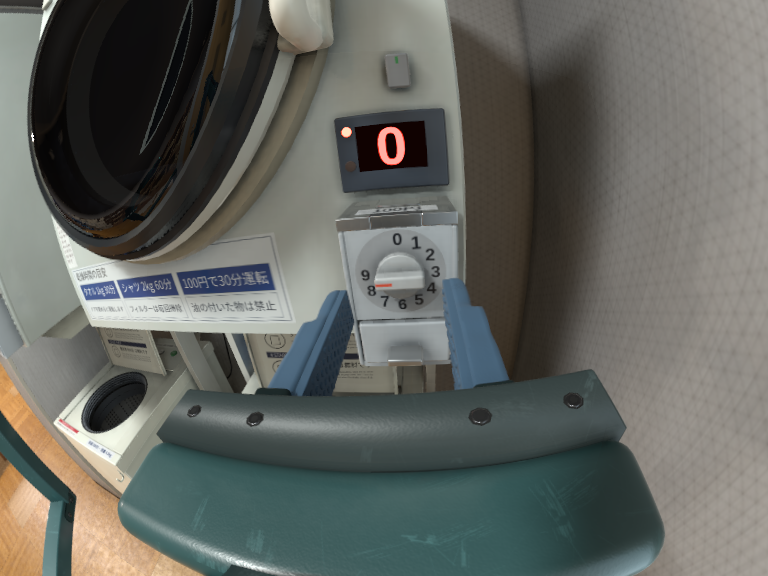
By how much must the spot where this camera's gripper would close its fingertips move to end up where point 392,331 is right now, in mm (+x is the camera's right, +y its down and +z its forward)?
(-1, 23, 50)

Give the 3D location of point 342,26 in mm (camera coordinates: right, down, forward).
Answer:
(-30, -192, 161)

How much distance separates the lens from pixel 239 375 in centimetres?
138.0

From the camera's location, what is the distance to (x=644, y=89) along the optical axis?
0.277 meters

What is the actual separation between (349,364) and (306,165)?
572mm

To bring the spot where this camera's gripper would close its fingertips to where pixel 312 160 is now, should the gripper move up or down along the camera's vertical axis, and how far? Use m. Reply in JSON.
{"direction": "up", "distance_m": 0.104}

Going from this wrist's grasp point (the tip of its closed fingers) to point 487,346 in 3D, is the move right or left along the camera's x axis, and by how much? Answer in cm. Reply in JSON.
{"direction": "right", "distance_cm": 2.7}

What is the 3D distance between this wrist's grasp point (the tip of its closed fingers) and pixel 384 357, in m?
0.075

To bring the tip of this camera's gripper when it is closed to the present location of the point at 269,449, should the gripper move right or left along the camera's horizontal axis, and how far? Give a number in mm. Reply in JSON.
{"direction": "left", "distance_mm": 30}

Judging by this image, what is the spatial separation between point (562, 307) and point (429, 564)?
0.853 m

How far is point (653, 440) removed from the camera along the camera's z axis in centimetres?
31.3

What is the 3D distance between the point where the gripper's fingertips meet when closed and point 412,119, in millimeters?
131

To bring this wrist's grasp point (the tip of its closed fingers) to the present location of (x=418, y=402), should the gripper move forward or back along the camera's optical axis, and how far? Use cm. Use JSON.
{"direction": "back", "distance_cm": 9.1}

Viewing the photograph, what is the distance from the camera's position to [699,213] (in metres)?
0.236

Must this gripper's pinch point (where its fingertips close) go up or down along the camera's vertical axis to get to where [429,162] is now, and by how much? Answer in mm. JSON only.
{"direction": "up", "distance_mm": 97}

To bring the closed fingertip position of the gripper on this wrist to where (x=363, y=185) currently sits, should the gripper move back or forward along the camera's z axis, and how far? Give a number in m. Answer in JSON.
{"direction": "forward", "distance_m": 0.061}

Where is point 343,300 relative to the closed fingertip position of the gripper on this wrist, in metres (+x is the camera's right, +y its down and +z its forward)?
(-0.026, -0.001, -0.009)

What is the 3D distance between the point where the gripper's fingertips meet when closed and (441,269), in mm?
45

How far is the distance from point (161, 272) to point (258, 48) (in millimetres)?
253

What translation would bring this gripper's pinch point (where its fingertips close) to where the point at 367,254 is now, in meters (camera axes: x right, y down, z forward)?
(-0.016, -0.027, 0.030)
